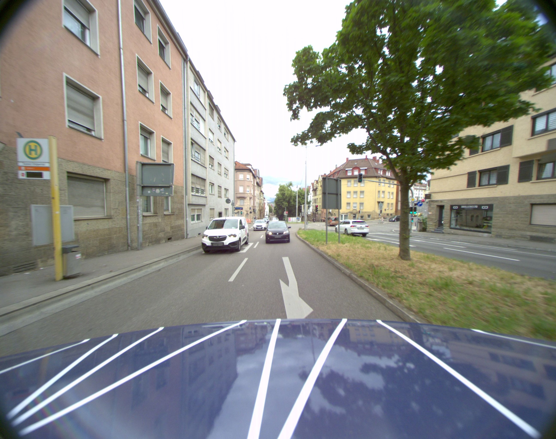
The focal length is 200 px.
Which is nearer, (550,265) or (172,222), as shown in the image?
(550,265)

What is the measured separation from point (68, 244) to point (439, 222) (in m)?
29.1

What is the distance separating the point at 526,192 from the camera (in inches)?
560

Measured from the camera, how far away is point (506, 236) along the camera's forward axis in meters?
15.4

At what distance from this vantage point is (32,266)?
5329 mm

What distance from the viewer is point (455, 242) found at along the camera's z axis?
48.0 ft

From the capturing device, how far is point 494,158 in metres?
16.3

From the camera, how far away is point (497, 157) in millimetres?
16124

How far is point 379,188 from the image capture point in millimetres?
53715

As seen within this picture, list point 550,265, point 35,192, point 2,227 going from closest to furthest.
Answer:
point 2,227 → point 35,192 → point 550,265

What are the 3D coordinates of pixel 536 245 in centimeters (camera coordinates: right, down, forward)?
(1645, 153, 1246)

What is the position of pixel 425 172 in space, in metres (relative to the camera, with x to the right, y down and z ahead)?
(3.30, -1.10, 4.39)

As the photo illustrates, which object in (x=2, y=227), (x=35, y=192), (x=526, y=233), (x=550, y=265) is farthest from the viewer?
(x=526, y=233)

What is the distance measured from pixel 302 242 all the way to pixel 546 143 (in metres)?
17.3

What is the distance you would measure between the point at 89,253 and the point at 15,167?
370 cm

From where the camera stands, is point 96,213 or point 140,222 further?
point 140,222

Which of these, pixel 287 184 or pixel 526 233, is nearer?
pixel 526 233

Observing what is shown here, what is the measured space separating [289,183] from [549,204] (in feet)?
189

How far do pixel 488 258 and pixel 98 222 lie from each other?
50.8 feet

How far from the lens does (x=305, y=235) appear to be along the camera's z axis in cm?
1700

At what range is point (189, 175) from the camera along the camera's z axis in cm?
1454

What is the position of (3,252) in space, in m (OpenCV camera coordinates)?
(-6.70, 0.75, 4.75)

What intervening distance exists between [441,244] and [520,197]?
849 cm
